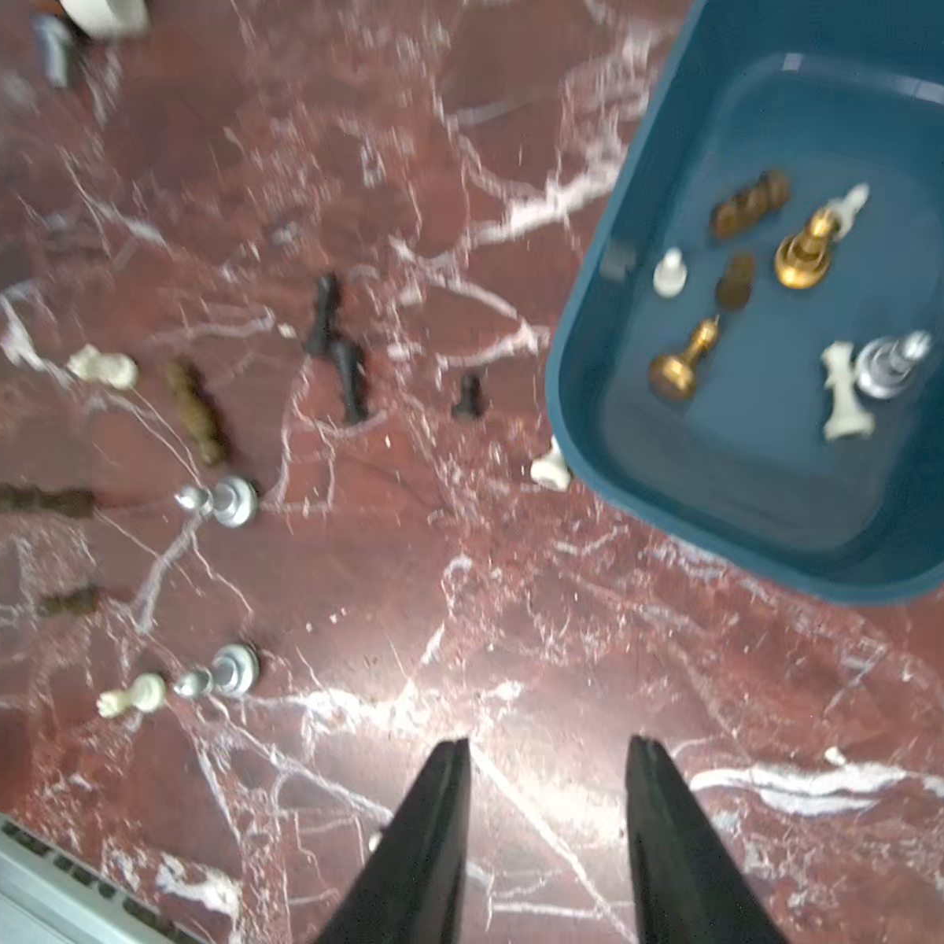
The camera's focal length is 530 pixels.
If the white pawn @ (141, 696) slides right in the image, does the sideways gap between it and the black pawn @ (345, 352) get smaller?
yes

With a horizontal ruler's zero at the left edge of the photo, which has the larger reading, the white pawn @ (141, 696) or the black pawn @ (345, 352)?
the black pawn

If you slide a sheet of paper up over the printed photo from its bottom edge, which of the white pawn @ (141, 696) or the black pawn @ (345, 352) gets hidden first?
the white pawn

